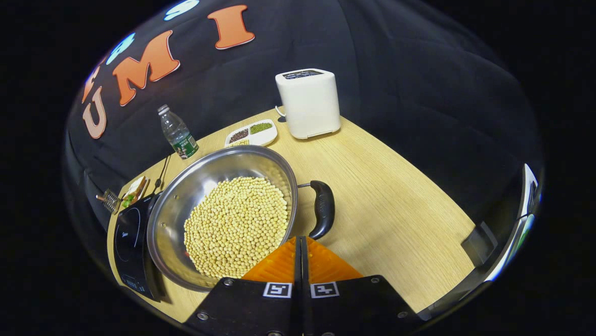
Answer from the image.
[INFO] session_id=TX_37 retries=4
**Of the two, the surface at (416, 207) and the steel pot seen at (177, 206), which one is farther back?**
the steel pot seen at (177, 206)

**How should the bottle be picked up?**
Grip it gently around the middle and keep it upright so it isn't crushed or tipped over.

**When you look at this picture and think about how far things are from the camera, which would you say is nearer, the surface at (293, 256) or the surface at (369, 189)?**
the surface at (293, 256)

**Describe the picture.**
A gripper reaches over a wooden table holding a metal pan of pale beans, a bottle, a small divided dish and a white appliance, with big letters on the dark cloth behind.

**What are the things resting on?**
They are on a light wooden table in front of a dark cloth backdrop.

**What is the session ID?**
TX_37

